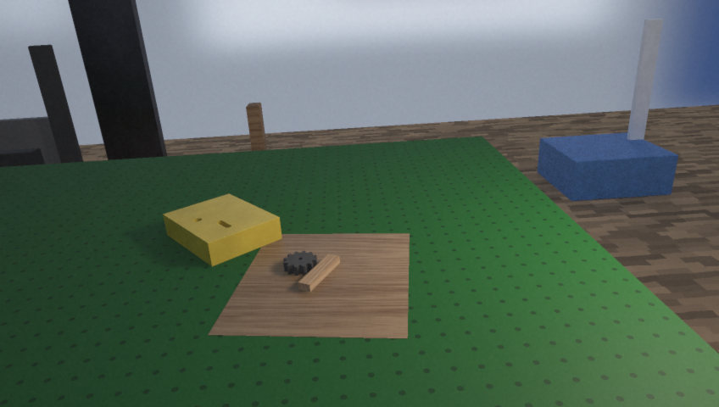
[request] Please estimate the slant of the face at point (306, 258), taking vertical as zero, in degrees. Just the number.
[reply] 90
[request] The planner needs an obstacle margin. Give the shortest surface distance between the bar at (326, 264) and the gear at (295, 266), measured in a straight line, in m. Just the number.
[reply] 0.005
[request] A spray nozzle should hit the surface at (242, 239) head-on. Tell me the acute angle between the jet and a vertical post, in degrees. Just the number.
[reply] 90
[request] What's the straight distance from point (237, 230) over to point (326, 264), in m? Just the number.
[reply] 0.170
